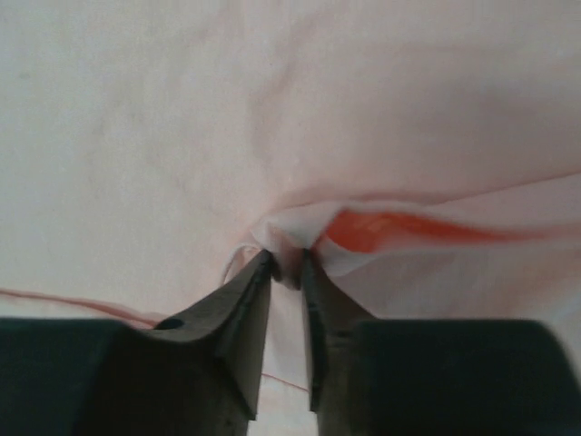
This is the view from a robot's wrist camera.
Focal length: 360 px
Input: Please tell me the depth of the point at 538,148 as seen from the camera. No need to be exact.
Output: The estimated depth of the point at 538,148 from the camera is 14 cm.
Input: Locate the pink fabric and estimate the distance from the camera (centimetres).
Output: 136,136, 16 cm
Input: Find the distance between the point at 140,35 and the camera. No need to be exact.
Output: In this image, the depth of the point at 140,35 is roughly 15 cm.
